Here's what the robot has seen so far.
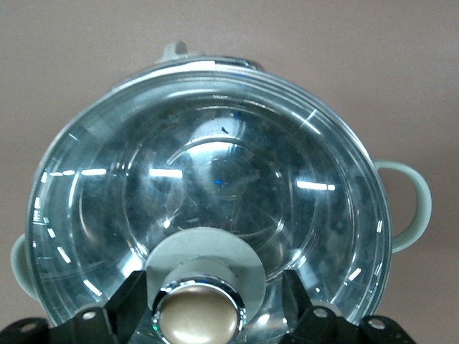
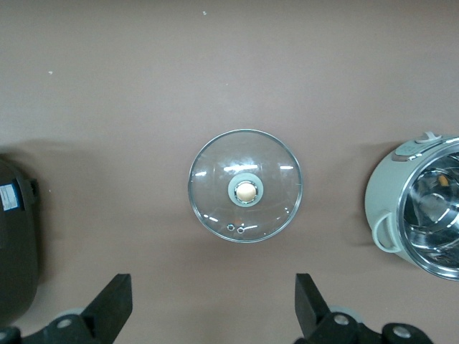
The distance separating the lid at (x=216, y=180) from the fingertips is 42.5 cm.
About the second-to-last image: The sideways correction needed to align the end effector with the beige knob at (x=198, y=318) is 0.5 cm to the left.
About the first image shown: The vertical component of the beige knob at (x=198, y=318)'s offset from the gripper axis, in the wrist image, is 0.2 cm down.
